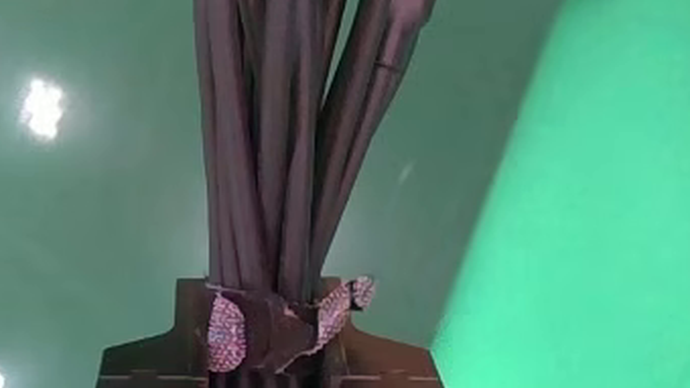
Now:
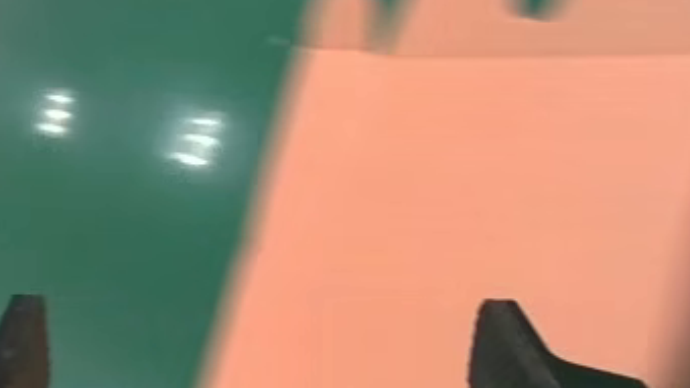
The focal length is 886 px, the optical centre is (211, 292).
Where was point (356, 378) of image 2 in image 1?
out of view
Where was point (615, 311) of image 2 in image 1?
out of view
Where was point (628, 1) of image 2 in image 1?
out of view
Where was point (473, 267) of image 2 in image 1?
out of view
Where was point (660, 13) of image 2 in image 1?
out of view
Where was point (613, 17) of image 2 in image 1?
out of view
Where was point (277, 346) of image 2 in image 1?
out of view
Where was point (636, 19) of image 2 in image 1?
out of view
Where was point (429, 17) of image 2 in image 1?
out of view
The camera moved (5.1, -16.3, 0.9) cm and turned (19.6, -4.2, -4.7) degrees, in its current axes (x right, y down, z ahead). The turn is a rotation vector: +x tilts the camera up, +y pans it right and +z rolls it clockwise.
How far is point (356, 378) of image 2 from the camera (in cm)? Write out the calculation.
Match in image 1: out of view, so can't triangulate
Depth ≈ 50.6 cm
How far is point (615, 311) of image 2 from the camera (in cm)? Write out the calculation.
Match in image 1: out of view, so can't triangulate
Depth ≈ 41.1 cm
